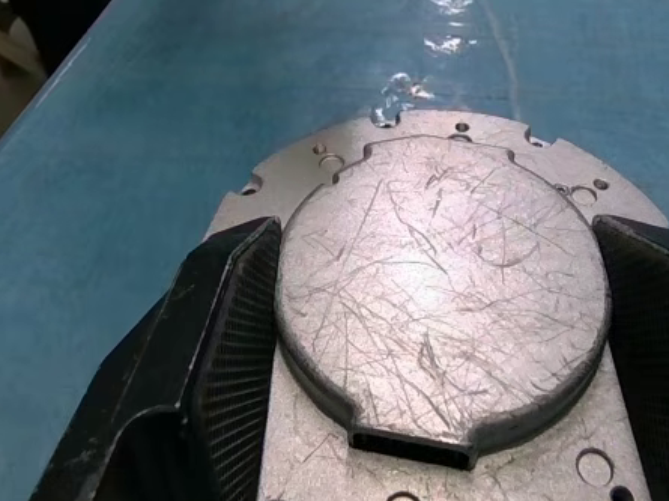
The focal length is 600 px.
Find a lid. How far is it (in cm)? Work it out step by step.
Position in the image: (439, 286)
Edge pixels: (333, 179), (549, 422)
Apparent size = √((549 − 333)² + (422 − 179)²) = 325 px
True size ≈ 5.1 cm
Distance = focal length × true size / apparent size = 600 × 5.1 / 325 = 9.4 cm
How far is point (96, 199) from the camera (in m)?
0.168
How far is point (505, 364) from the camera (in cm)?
7.8
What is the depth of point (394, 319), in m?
0.083
